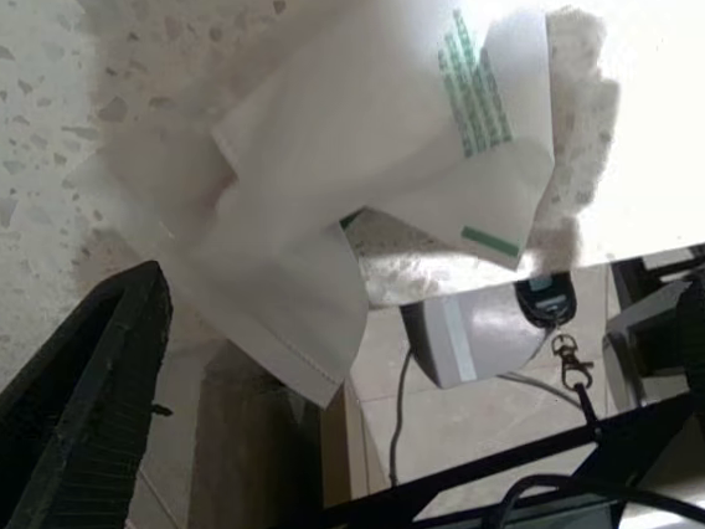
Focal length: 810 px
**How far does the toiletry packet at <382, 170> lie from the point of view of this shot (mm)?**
roughly 135 mm

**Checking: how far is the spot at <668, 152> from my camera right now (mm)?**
roughly 170 mm

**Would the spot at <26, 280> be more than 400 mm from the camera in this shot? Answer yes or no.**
no

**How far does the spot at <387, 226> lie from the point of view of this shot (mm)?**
roughly 178 mm

